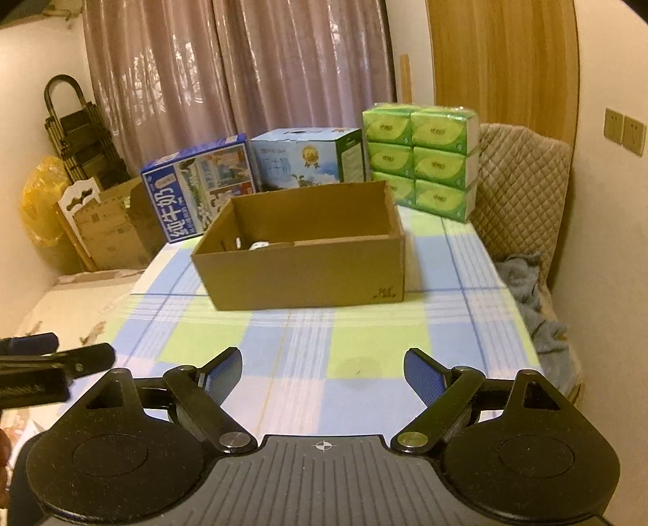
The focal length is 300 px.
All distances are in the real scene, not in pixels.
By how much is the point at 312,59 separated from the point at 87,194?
4.663 ft

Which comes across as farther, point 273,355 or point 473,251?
point 473,251

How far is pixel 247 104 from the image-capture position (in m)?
1.387

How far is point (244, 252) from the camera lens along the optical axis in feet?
1.442

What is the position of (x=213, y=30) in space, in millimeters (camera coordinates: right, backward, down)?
(-590, -1131, -1339)

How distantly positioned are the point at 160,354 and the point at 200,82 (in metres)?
1.581

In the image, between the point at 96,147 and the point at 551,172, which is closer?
the point at 551,172

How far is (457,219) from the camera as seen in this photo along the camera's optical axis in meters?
0.645

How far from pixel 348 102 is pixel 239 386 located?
145.0 cm

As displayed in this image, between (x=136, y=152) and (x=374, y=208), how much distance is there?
184.2 centimetres

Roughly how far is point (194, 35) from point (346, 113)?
0.996m

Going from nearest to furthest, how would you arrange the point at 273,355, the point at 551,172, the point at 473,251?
the point at 273,355 < the point at 473,251 < the point at 551,172

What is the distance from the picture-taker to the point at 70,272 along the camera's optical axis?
1310 millimetres

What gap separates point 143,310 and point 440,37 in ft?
3.192

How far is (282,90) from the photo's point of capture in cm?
141.3

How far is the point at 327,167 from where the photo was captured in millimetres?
650

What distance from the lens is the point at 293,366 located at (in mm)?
420

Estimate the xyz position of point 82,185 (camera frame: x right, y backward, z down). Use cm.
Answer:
(-134.2, -122.7, -52.7)

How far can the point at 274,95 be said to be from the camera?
1408mm

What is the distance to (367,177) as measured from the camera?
790 millimetres

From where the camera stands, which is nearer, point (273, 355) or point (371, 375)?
point (371, 375)

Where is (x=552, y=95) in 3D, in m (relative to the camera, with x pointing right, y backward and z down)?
(0.675, -0.570, -0.546)

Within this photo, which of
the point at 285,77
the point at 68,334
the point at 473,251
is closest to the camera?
the point at 473,251
